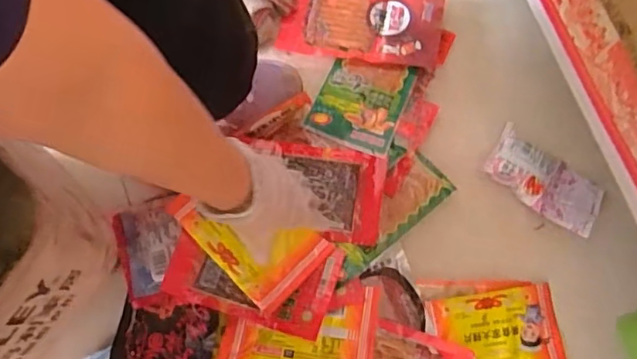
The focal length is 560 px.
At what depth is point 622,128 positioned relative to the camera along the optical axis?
0.497m

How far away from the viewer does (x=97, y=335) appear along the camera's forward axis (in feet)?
2.107

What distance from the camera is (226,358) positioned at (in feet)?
1.941

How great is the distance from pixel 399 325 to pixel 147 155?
0.385 meters

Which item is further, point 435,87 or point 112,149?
point 435,87

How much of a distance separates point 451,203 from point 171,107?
41.7 cm

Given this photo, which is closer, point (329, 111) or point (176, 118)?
point (176, 118)

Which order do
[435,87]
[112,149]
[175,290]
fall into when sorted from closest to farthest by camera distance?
[112,149], [175,290], [435,87]

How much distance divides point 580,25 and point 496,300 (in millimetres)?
304

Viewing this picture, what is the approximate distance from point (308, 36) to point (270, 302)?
0.329m

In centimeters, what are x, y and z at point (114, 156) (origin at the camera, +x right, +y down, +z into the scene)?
(-11.7, -1.3, 32.1)

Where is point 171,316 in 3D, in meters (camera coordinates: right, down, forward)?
(-0.158, 0.146, 0.598)

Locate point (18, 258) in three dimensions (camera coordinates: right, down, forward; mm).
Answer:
(-216, 56, 401)

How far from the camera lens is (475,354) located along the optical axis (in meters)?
0.610

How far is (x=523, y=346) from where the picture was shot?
2.048ft

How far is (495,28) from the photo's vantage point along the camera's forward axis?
727mm

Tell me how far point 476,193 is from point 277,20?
324 mm

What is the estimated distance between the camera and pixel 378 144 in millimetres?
647

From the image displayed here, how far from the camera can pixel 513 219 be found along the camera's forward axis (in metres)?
0.660

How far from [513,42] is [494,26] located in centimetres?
3.3

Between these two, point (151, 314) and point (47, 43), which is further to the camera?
point (151, 314)

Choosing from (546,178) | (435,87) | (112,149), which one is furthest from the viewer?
(435,87)

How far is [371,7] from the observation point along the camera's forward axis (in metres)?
0.710
